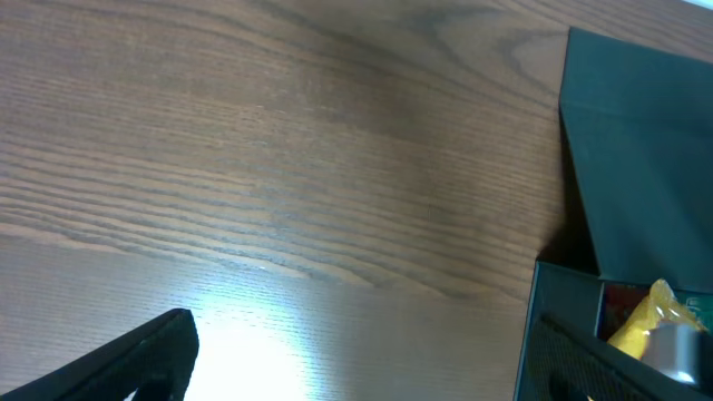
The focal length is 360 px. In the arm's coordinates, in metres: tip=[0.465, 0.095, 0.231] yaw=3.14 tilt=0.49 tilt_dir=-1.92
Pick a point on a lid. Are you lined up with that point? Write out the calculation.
Lid: pixel (637, 89)
Where the gripper would land: (310, 239)
Gap right in the image: about 0.346 m
Gap up in the image: about 0.157 m
Image right, in the arm's axes = (cos(yaw), sin(yaw)) = (cos(3.14), sin(3.14)) = (-1.000, 0.002)
Image up, in the arm's axes = (-sin(yaw), cos(yaw)) = (-0.002, -1.000)
Move = gap right * image right + gap up * image up = 0.346 * (-1.000, 0.002) + 0.157 * (-0.002, -1.000) = (-0.346, -0.156) m
New position = tip + move = (0.465, 0.095) + (-0.346, -0.156) = (0.119, -0.061) m
Length of the move = sqrt((-0.346)^2 + (-0.156)^2) = 0.380 m
Lined up (within 0.02 m)? 0.380 >= 0.02, so no
